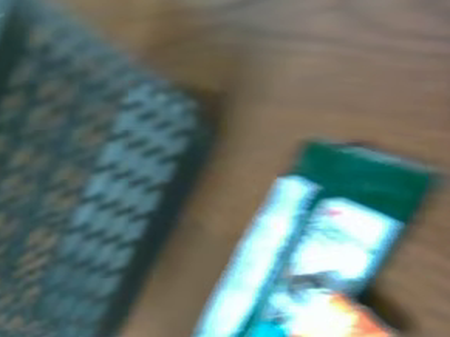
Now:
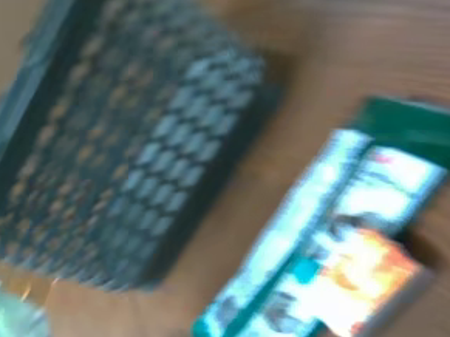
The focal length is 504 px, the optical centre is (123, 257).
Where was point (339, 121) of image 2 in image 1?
[281, 166]
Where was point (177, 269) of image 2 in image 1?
[130, 327]
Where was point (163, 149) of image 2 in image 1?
[100, 207]
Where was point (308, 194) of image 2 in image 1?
[259, 248]
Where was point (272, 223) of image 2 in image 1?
[225, 280]
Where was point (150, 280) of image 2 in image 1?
out of view
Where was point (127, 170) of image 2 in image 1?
[64, 235]
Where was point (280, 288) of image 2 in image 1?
out of view
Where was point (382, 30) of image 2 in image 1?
[311, 68]
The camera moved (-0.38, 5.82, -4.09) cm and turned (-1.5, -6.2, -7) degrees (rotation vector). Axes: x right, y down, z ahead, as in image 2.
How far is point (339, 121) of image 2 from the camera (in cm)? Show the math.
Match in image 1: (281, 166)
Lens distortion: small
With the camera's turn undone = (281, 166) rotated by (1.5, 6.2, 7) degrees = (355, 173)
Disparity in y = 173 − 121 = 52 px
Pixels from centre = 173 − 257 = -84 px
Depth = (focal length × move down − pixels from centre × move ahead) / disparity = (504 × 5.82 − (-84) × (-4.09)) / 52 = (2933.28 − 343.56) / 52 = 2589.72 / 52 = 49.8 cm
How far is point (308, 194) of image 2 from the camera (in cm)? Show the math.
Match in image 1: (259, 248)
Lens distortion: small
With the camera's turn undone = (259, 248) rotated by (1.5, 6.2, 7) degrees = (320, 255)
Disparity in y = 255 − 194 = 61 px
Pixels from centre = 255 − 257 = -2 px
Depth = (focal length × move down − pixels from centre × move ahead) / disparity = (504 × 5.82 − (-2) × (-4.09)) / 61 = (2933.28 − 8.18) / 61 = 2925.1 / 61 = 48.0 cm
